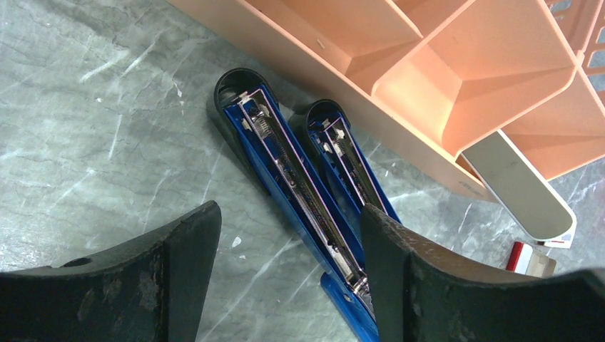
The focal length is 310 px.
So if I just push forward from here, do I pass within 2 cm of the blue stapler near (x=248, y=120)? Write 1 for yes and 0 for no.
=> 0
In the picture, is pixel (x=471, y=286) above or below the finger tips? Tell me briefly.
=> In the picture, pixel (x=471, y=286) is below the finger tips.
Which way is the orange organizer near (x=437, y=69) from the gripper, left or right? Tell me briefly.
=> Right!
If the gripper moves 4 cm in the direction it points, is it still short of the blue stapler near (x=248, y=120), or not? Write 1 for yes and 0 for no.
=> 0
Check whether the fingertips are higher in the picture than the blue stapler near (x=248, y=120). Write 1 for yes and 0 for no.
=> 0
